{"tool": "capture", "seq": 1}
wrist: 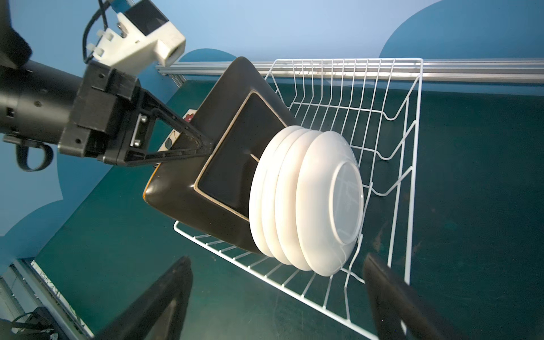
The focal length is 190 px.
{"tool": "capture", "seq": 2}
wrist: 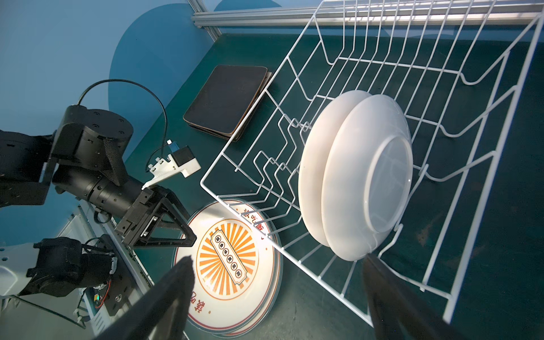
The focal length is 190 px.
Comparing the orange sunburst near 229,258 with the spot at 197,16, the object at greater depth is the spot at 197,16.
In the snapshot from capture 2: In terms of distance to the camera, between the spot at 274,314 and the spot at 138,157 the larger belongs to the spot at 138,157.
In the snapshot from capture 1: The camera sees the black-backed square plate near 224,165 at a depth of 23.3 cm.
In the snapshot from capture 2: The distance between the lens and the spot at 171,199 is 31.5 cm.
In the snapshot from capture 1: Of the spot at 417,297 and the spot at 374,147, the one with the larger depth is the spot at 374,147.
